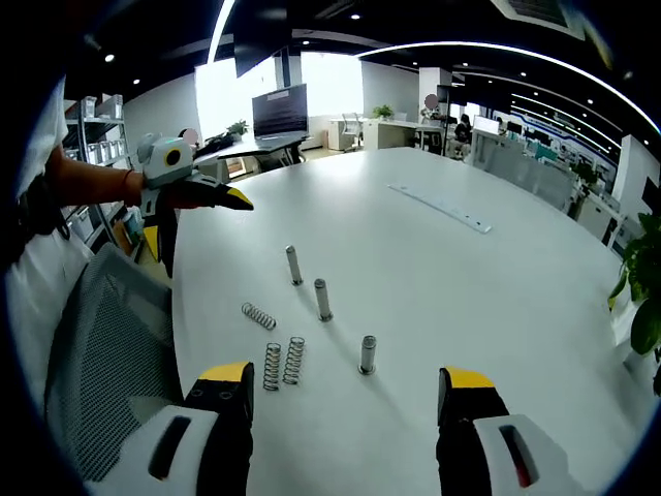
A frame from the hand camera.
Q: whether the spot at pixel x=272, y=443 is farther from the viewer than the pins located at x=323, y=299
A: No.
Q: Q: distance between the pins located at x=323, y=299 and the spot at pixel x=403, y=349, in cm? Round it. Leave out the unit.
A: 10
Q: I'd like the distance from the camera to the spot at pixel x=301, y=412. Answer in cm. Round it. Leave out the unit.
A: 17
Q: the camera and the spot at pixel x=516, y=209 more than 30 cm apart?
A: Yes.
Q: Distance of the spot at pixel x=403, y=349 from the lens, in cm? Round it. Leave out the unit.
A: 22
